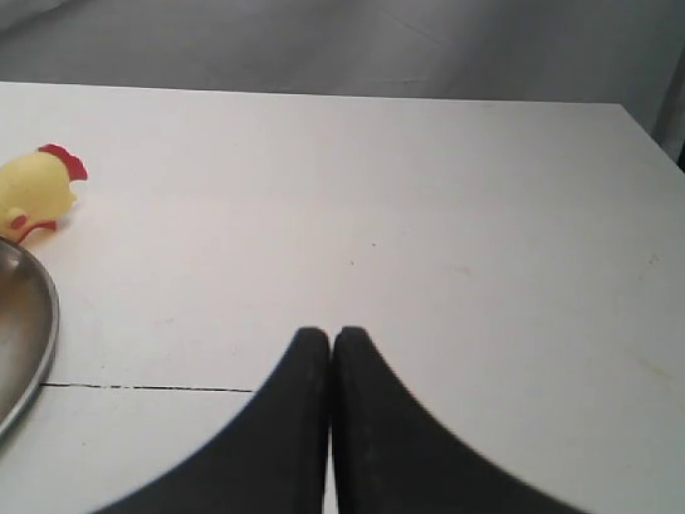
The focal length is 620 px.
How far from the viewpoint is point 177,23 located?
852 mm

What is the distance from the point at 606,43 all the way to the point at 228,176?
0.665 m

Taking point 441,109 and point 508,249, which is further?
point 441,109

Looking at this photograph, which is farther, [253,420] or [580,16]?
[580,16]

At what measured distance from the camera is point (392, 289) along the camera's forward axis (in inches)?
16.38

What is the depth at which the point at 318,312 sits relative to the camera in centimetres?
39.5

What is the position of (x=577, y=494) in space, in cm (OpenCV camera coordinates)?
(11.0, 11.2, 30.4)

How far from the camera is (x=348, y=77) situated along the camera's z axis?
91.4cm

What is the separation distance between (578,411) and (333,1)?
0.678 meters

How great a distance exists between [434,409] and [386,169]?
0.264 meters

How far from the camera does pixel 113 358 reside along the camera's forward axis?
1.162 feet

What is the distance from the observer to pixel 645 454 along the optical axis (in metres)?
0.324

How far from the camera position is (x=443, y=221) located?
19.03 inches

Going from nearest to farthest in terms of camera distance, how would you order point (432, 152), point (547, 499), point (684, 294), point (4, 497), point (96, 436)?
1. point (547, 499)
2. point (4, 497)
3. point (96, 436)
4. point (684, 294)
5. point (432, 152)

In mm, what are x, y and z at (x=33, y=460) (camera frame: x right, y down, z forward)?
(-148, 97, 298)

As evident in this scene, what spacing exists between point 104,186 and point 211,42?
44.6 cm

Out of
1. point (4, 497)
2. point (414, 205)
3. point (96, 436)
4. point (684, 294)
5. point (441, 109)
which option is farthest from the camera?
point (441, 109)

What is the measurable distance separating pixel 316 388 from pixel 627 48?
0.988m

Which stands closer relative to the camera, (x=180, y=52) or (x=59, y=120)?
(x=59, y=120)

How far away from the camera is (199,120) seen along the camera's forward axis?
61.4 cm

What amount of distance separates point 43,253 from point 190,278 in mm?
109

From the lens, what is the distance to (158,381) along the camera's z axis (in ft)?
1.125

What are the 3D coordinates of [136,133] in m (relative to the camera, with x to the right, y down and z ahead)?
(-0.197, -0.118, 0.583)
